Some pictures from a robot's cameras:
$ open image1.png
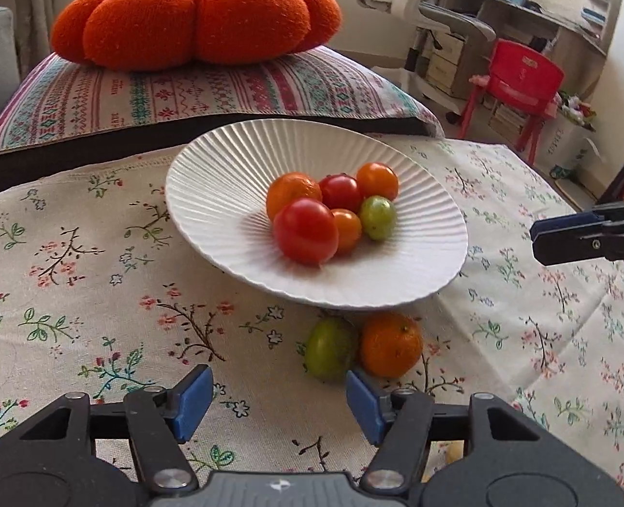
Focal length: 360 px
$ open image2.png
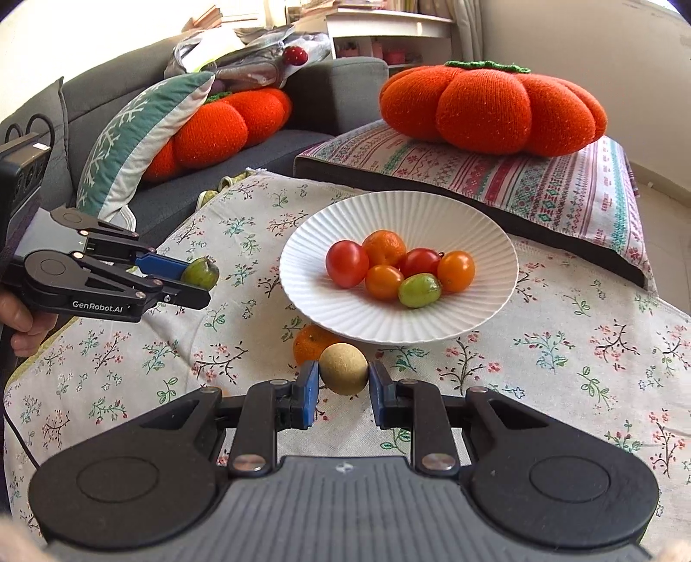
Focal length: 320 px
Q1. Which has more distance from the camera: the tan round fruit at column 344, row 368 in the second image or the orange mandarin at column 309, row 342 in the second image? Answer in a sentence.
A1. Measured from the camera, the farther of the orange mandarin at column 309, row 342 in the second image and the tan round fruit at column 344, row 368 in the second image is the orange mandarin.

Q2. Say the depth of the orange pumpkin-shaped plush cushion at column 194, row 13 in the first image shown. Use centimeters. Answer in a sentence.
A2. The distance between the lens and the orange pumpkin-shaped plush cushion at column 194, row 13 in the first image shown is 27.9 centimetres.

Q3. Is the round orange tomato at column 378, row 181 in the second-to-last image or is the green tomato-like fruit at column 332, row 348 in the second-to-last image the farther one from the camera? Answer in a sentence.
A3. Between the green tomato-like fruit at column 332, row 348 in the second-to-last image and the round orange tomato at column 378, row 181 in the second-to-last image, the one that lies farther from the camera is the round orange tomato.

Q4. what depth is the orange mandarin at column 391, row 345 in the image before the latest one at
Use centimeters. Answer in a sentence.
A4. By my estimate, the orange mandarin at column 391, row 345 in the image before the latest one is 18.1 centimetres from the camera.

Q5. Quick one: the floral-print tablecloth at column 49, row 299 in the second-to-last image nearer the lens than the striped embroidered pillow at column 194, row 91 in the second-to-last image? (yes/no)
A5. yes

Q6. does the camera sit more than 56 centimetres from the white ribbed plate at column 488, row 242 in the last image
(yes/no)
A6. no

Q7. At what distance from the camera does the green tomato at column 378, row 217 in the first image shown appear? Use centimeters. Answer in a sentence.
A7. The estimated depth of the green tomato at column 378, row 217 in the first image shown from the camera is 24.8 centimetres.

